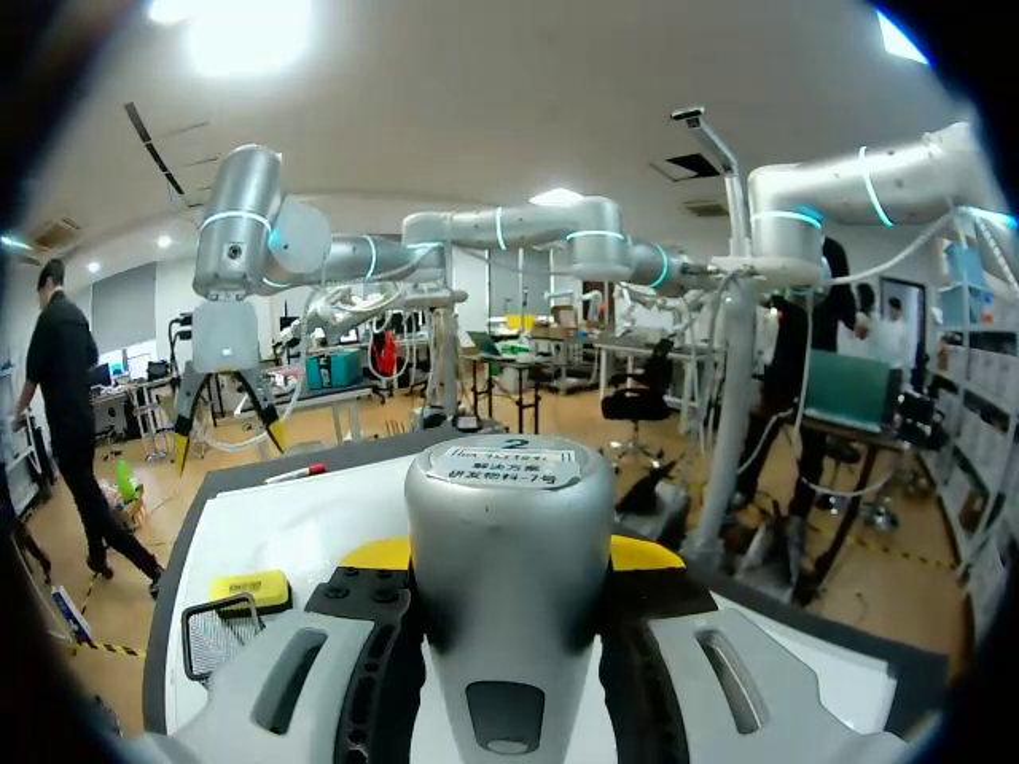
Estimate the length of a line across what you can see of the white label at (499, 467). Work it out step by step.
Actual size ≈ 3.3 cm
Opposite edges: (432, 467), (578, 467)
Apparent size = 578 - 432 = 146 px
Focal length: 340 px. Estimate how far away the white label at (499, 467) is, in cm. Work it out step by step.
Distance = focal length · actual size / apparent size = 340 · 3.3 / 146 = 7.7 cm
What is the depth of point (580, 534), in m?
0.066
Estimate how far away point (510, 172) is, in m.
3.071
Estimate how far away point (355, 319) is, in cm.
148.0
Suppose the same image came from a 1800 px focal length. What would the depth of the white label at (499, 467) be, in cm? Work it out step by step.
Distance = focal length · actual size / apparent size = 1800 · 3.3 / 146 = 40.7 cm
